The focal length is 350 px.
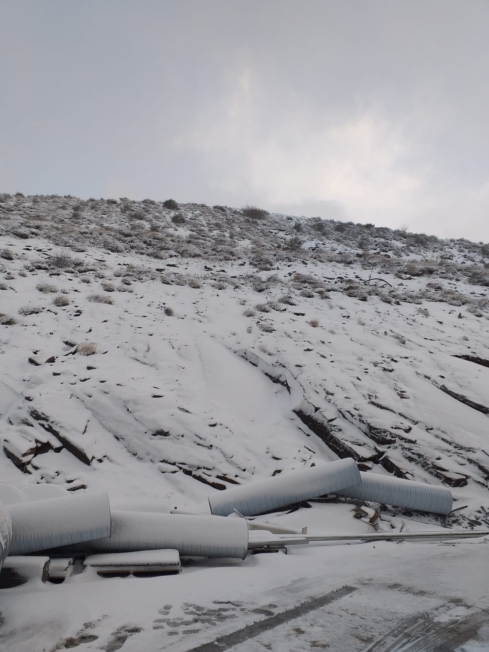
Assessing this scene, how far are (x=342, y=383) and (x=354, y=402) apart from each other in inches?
23.5

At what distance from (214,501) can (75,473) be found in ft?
6.78

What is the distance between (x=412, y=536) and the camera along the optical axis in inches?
177

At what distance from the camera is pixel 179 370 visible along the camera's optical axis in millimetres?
7605

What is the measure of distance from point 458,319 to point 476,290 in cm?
529

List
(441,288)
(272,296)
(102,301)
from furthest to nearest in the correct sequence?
(441,288)
(272,296)
(102,301)

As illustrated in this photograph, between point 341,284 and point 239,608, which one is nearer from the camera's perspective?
point 239,608

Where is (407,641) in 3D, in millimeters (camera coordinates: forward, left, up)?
(2205, -1025, -1991)

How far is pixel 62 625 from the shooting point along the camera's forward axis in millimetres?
2156

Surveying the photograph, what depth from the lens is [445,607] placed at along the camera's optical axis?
2.70 metres

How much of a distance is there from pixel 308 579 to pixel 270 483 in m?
1.67

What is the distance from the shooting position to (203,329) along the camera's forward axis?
9.55 meters

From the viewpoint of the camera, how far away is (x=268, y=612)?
249 centimetres

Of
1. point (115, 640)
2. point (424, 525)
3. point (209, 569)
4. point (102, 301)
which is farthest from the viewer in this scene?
point (102, 301)

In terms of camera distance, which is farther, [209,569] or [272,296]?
[272,296]

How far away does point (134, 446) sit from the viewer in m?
5.73

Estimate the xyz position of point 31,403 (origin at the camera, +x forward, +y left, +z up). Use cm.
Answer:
(585, 356, -130)

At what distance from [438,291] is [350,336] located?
24.7 feet

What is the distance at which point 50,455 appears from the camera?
5.26 metres

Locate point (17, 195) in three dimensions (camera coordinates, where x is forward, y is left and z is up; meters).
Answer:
(23.97, 15.53, 8.94)

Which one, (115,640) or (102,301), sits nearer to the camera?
(115,640)

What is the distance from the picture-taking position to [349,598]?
110 inches

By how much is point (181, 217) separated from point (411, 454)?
20713mm
